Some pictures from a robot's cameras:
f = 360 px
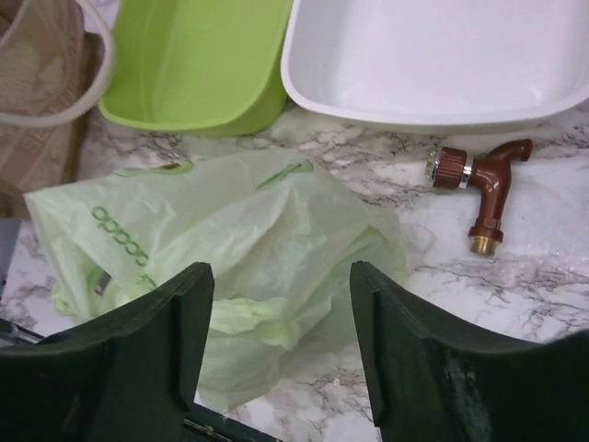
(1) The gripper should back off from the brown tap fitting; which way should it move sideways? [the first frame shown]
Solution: Left
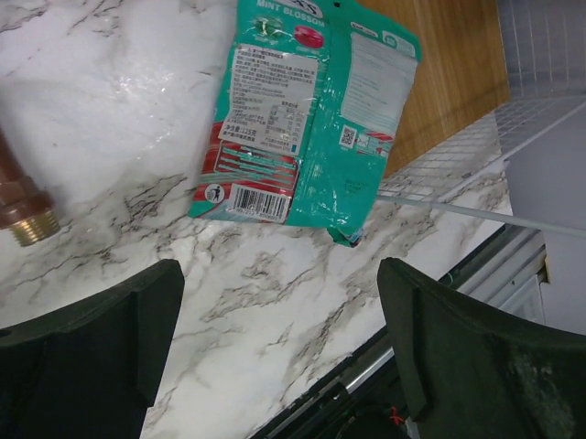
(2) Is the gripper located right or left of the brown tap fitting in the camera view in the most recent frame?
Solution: Right
